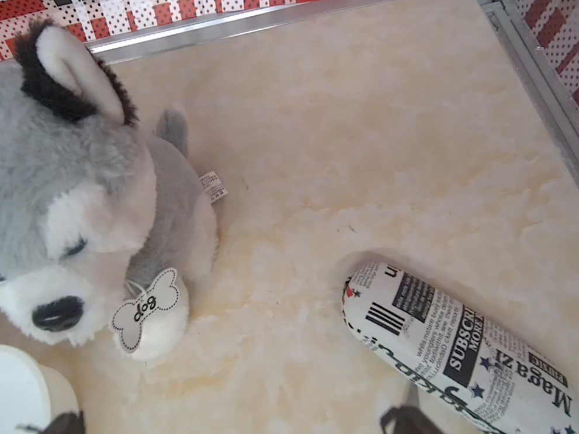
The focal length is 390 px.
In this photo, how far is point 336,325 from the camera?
31.9 cm

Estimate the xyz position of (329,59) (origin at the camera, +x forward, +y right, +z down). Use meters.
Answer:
(0.424, 0.039, -0.154)

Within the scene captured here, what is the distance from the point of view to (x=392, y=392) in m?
0.302

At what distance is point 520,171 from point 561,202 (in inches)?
1.51

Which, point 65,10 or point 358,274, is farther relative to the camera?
point 65,10

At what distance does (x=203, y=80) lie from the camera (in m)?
0.415

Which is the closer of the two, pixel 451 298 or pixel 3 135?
pixel 3 135

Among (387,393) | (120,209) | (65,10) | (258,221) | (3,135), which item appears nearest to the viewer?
(3,135)

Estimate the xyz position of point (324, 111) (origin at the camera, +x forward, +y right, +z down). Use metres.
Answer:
(0.398, 0.032, -0.097)

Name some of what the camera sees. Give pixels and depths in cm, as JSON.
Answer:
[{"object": "newspaper-print pouch", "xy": [463, 359], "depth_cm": 27.6}]

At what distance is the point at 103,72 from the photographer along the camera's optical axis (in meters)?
0.158

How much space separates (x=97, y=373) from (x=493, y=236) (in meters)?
0.340

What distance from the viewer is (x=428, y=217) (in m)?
0.356

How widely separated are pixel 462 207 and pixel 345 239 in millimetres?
103

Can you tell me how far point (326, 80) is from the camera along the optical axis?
41.4 centimetres

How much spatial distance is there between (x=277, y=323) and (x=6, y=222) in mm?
222

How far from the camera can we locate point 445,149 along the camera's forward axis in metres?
0.382

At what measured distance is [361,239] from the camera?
1.139 ft
